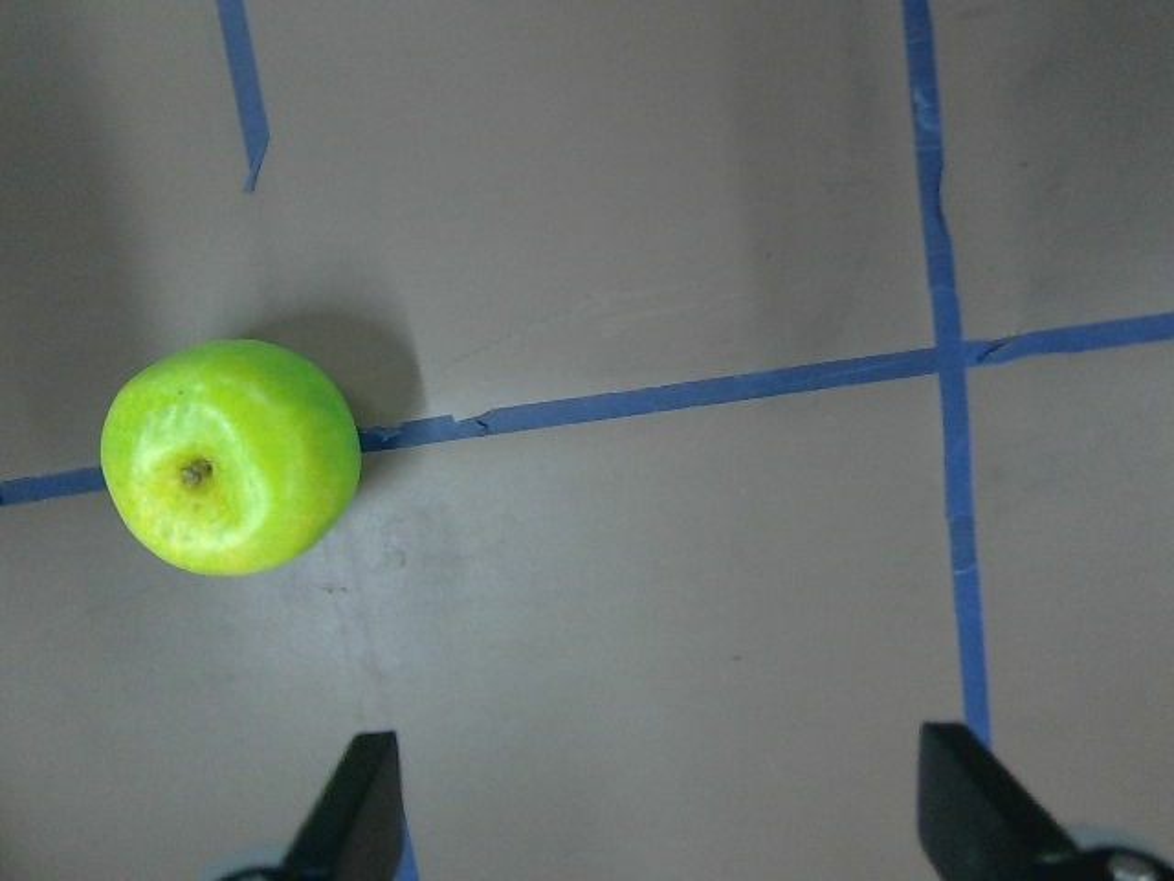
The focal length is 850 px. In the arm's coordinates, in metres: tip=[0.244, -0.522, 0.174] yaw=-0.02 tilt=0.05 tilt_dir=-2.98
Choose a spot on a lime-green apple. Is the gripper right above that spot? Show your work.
Lime-green apple: pixel (230, 441)
Where the gripper would land: (644, 533)
Error right in the picture ≈ -0.131 m
Error up in the picture ≈ 0.046 m
Picture right, in the arm's axes = (cos(yaw), sin(yaw)) = (cos(-0.02), sin(-0.02)) = (1.000, -0.020)
Picture up, in the arm's axes = (-sin(yaw), cos(yaw)) = (0.020, 1.000)
Move = error right × picture right + error up × picture up = -0.131 × (1.000, -0.020) + 0.046 × (0.020, 1.000) = (-0.130, 0.049) m
Target = tip + move = (0.244, -0.522) + (-0.130, 0.049) = (0.114, -0.473) m
Length of the move = √((-0.130)² + 0.049²) = 0.139 m
Lined up (within 0.02 m)? 0.139 ≥ 0.02, so no
